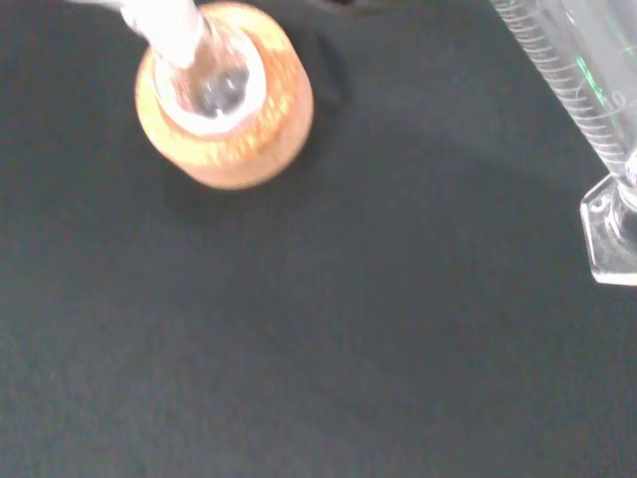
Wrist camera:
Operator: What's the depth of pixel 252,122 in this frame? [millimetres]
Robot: Close to 279 mm.
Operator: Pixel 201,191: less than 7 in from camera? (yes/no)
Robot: No.
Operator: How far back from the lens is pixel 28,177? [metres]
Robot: Roughly 0.334 m from the viewpoint.
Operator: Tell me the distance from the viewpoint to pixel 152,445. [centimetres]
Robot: Pixel 152,445 sits about 28.2 cm away.
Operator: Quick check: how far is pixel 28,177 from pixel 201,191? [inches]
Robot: I'd say 4.0 in.
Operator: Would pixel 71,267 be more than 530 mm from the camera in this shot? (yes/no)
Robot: No.
